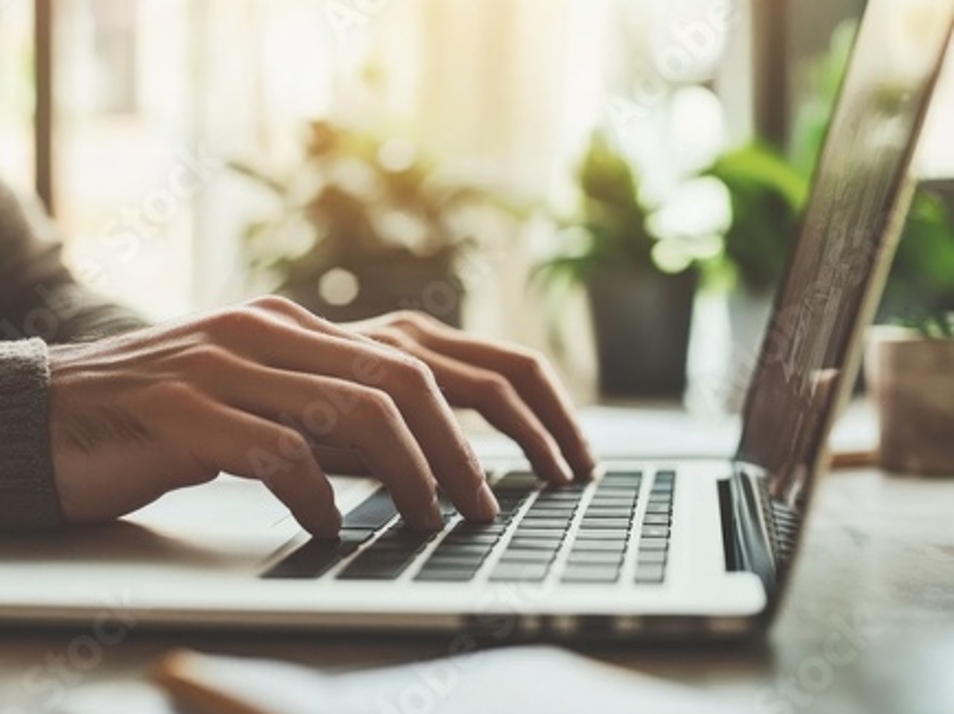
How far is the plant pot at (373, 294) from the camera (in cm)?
190.7
